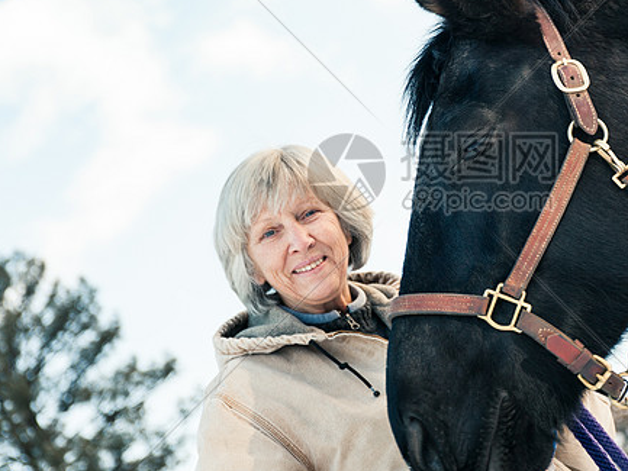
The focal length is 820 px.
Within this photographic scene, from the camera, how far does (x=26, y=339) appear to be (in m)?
15.2

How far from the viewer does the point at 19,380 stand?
1451cm

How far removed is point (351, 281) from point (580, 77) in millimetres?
1094

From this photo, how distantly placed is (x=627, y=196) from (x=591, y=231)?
0.40 feet

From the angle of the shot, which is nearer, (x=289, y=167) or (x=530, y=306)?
(x=530, y=306)

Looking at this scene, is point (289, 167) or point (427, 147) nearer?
point (427, 147)

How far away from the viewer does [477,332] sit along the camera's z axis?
6.08 feet

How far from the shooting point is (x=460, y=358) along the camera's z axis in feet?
6.06

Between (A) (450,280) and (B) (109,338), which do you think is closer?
(A) (450,280)

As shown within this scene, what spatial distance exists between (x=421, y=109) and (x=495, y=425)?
0.83 metres

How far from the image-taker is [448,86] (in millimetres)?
1973

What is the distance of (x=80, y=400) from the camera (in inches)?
579

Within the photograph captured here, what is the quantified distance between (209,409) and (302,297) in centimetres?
42

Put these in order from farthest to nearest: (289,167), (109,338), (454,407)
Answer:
(109,338), (289,167), (454,407)

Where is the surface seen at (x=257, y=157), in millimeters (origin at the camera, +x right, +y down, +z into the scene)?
(-168, -241, 2551)

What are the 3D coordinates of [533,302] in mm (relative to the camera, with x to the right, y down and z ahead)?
(503, 154, 1853)

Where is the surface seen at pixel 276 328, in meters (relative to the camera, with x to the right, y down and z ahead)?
(-0.10, 0.25, 2.31)

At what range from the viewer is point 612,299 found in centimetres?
190

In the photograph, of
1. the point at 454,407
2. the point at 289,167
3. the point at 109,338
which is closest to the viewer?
the point at 454,407

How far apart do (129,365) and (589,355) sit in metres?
13.7

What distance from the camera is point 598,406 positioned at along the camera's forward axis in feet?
7.92

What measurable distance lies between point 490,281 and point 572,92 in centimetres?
48

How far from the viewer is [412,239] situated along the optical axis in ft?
6.45
